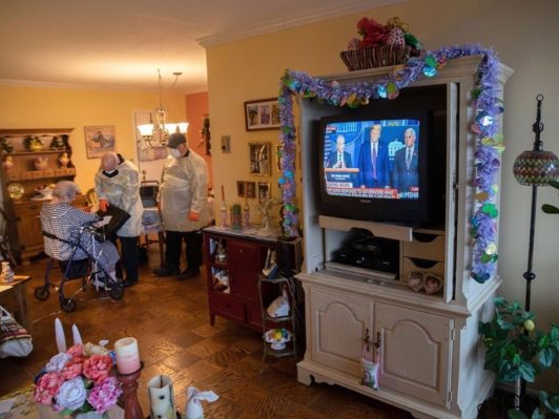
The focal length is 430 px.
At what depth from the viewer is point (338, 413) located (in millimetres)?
2408

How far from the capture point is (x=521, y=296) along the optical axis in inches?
94.2

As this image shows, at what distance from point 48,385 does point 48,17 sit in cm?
253

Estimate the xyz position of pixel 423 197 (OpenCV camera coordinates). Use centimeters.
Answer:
(69, -6, 204)

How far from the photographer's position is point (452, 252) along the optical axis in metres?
2.01

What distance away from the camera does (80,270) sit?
421 cm

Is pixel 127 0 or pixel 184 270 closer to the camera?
pixel 127 0

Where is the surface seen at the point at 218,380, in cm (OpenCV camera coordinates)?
(-40, 111, 281)

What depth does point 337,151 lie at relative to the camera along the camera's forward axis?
2305 mm

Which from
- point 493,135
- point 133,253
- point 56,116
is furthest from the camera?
point 56,116

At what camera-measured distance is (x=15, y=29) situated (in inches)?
127

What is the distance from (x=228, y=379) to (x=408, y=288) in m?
1.35

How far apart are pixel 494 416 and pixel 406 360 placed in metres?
0.60

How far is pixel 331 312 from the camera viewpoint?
250cm

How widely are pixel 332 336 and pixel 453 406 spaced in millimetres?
728

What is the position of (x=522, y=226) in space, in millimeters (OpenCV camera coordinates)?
(1337, 92, 2324)

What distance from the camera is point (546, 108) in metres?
2.18

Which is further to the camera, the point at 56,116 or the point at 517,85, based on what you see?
the point at 56,116

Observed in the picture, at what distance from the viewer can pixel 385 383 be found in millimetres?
2344

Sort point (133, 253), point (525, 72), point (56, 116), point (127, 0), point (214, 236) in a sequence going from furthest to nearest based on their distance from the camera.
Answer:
1. point (56, 116)
2. point (133, 253)
3. point (214, 236)
4. point (127, 0)
5. point (525, 72)

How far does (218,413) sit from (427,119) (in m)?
1.96

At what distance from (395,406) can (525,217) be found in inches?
49.7

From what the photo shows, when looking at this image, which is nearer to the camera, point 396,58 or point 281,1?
point 396,58
